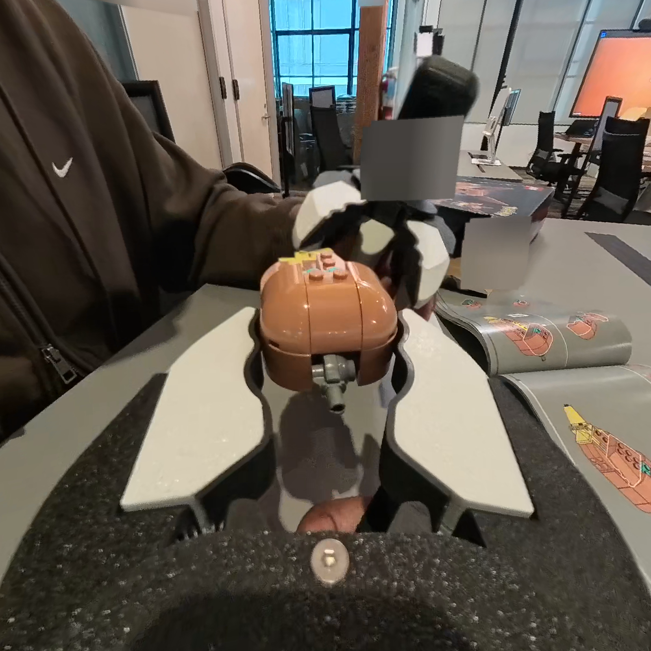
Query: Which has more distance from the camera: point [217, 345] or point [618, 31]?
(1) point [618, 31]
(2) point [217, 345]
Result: 1
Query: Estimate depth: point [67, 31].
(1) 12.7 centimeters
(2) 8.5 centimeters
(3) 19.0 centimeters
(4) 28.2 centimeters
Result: 4
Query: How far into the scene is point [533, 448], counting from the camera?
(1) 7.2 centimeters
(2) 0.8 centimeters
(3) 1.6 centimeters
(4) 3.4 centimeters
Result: 1
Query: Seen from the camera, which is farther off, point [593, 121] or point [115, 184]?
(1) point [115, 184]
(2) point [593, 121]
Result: 2
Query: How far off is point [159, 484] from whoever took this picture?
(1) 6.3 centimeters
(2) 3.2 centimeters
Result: 1
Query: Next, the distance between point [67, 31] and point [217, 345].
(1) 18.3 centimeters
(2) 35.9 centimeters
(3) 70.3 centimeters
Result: 2
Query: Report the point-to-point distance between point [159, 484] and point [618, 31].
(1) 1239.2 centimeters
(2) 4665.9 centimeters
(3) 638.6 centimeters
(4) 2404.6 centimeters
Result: 3
